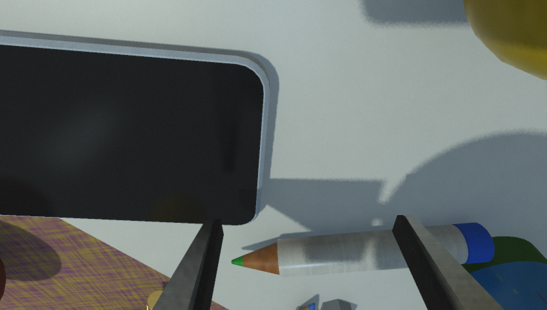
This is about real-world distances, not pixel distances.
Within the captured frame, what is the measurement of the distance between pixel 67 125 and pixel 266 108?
6.9 cm

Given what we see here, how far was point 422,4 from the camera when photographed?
8.0 centimetres

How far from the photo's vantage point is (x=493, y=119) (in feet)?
0.34

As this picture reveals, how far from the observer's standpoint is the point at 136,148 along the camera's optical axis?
9.9cm

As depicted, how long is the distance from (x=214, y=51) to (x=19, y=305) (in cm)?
22.6

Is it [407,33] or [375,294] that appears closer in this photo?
[407,33]

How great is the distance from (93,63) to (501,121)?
5.69 inches

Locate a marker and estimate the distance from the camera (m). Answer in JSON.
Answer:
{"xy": [362, 251], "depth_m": 0.127}

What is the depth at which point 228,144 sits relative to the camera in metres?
0.10

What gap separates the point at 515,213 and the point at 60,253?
0.789 feet

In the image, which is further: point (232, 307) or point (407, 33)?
point (232, 307)

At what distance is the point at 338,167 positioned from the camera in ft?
0.38

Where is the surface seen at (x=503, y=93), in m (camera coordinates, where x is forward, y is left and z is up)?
(0.097, -0.083, 0.022)

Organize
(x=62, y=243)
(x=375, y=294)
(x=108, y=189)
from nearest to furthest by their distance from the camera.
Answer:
(x=108, y=189) < (x=62, y=243) < (x=375, y=294)

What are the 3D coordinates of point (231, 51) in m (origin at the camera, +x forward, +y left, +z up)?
(0.084, 0.013, 0.032)

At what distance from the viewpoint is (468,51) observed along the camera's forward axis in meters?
0.09

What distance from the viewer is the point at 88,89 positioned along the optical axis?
0.09 metres

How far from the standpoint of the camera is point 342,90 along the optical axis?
0.313 feet

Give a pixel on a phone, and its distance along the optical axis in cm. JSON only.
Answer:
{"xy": [130, 130], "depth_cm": 9.4}
